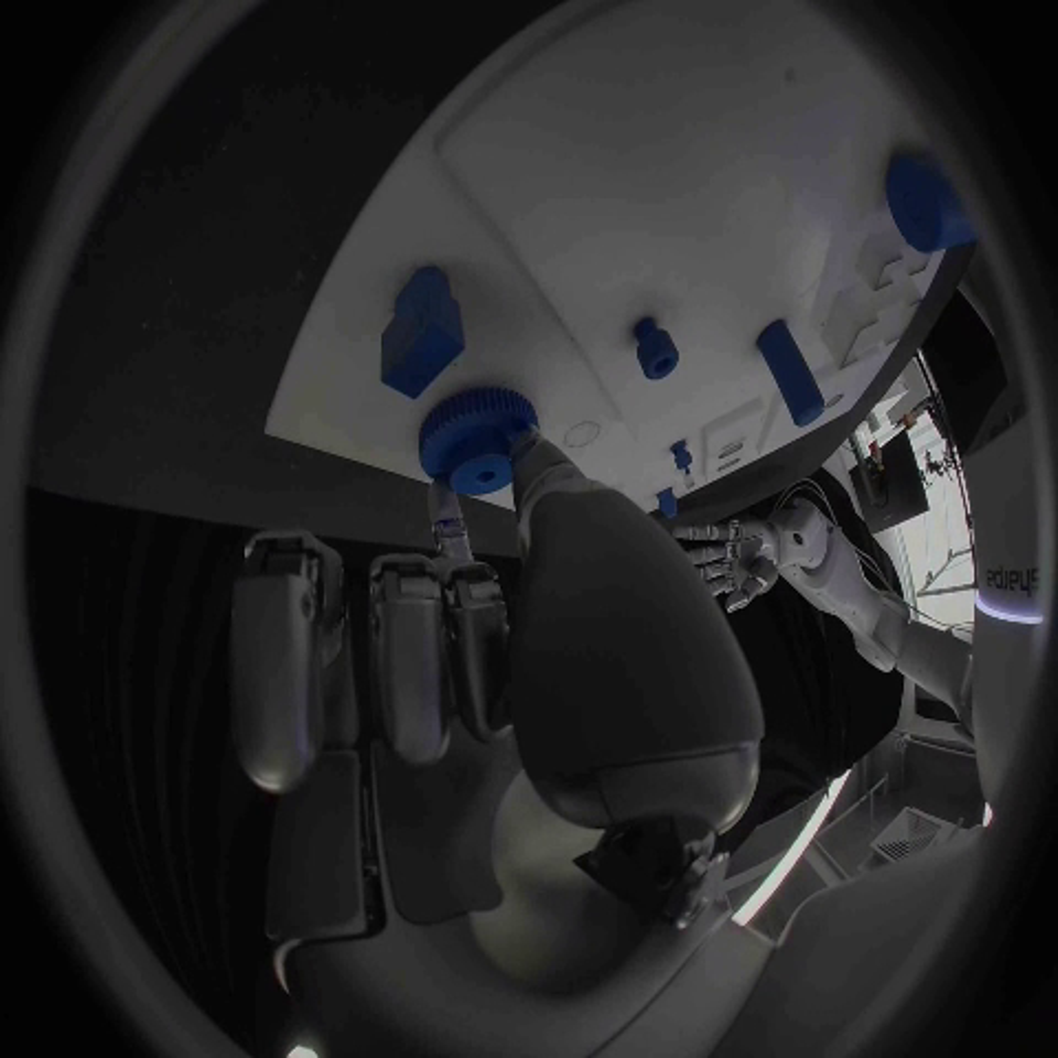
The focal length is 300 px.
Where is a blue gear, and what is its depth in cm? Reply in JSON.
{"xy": [468, 439], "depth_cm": 12.9}
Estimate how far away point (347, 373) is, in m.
0.094
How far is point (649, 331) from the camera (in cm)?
8.7
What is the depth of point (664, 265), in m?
0.070
